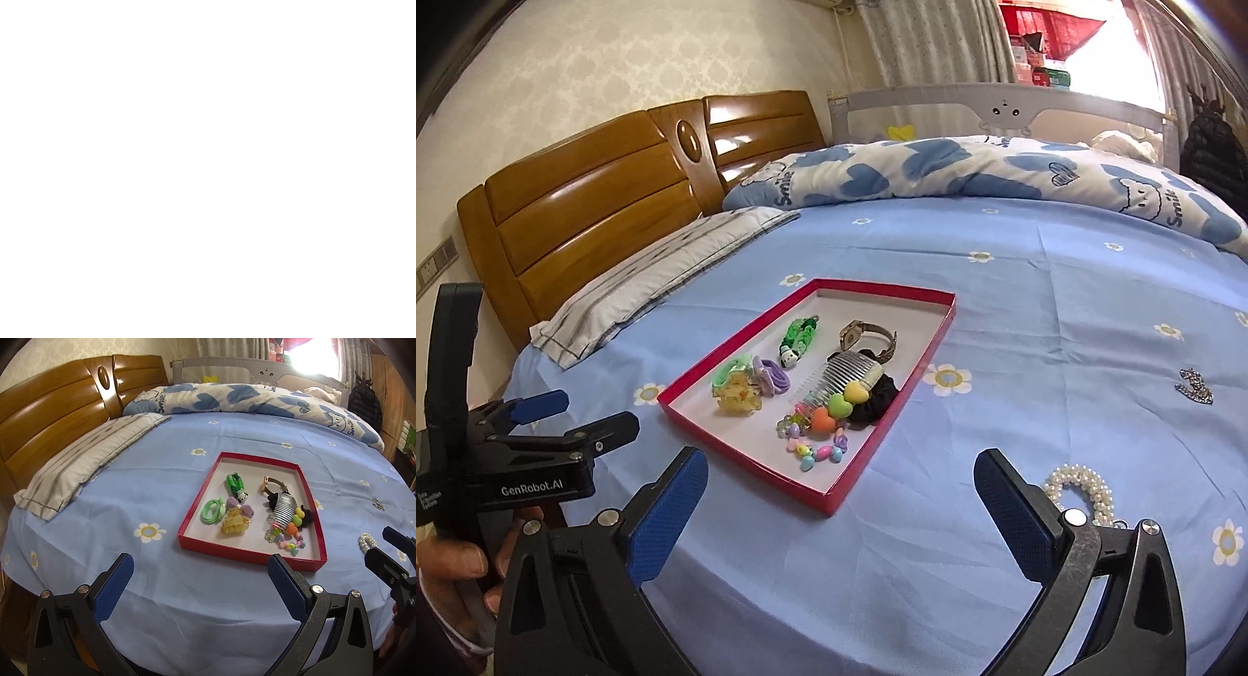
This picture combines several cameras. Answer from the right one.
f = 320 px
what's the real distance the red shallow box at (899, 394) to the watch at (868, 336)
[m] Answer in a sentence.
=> A straight line from the red shallow box at (899, 394) to the watch at (868, 336) would be 0.132 m long.
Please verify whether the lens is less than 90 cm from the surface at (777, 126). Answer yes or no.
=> No
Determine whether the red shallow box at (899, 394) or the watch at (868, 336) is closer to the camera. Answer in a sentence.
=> Of the red shallow box at (899, 394) and the watch at (868, 336), the camera is closer to the red shallow box.
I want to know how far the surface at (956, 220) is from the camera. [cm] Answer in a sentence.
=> The camera is separated from the surface at (956, 220) by 65.2 cm.
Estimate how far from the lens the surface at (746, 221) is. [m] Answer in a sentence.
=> The range from the camera to the surface at (746, 221) is 0.801 m.
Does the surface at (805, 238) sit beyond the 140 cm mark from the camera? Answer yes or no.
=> No
